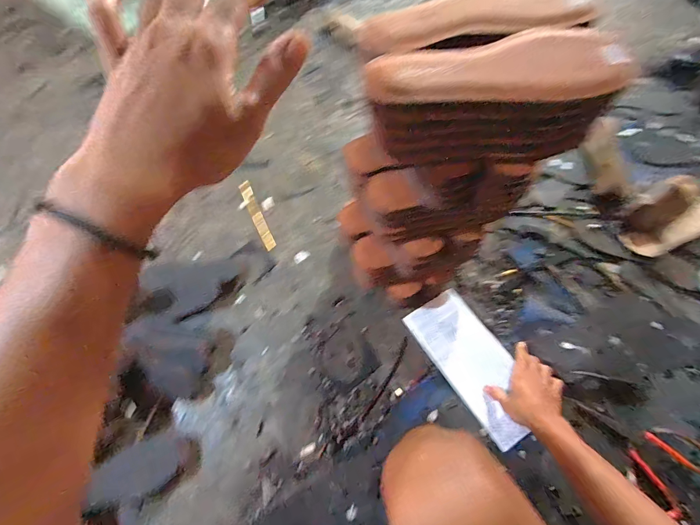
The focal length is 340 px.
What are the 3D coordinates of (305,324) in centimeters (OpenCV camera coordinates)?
(-9.5, 13.2, 71.9)

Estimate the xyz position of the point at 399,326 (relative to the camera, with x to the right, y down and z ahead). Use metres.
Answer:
(0.100, 0.129, 0.692)

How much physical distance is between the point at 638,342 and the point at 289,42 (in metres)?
0.775

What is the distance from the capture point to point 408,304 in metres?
0.679

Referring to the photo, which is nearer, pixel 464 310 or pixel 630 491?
pixel 630 491

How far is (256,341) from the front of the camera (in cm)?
70.9

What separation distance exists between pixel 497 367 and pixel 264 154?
30.70 inches

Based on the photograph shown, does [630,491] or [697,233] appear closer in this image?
[630,491]

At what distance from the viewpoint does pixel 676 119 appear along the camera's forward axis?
35.37 inches

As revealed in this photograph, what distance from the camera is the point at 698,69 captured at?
88.2cm

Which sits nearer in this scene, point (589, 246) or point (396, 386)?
point (396, 386)

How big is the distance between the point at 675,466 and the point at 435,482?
1.853 ft

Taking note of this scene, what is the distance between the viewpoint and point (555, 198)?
2.834ft

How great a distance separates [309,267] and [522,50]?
575mm

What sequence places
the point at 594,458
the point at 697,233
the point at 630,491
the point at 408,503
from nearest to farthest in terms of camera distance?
1. the point at 408,503
2. the point at 630,491
3. the point at 594,458
4. the point at 697,233

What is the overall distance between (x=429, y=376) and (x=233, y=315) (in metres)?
0.425

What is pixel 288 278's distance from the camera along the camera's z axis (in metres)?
0.773

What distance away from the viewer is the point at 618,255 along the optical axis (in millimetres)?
731

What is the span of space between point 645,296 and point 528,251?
0.753ft

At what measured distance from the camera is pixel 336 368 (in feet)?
2.209

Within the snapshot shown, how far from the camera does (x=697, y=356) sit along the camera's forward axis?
0.617 metres

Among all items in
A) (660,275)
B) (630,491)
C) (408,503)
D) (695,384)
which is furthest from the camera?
(660,275)

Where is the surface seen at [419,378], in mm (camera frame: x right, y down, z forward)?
(136, 226, 661)
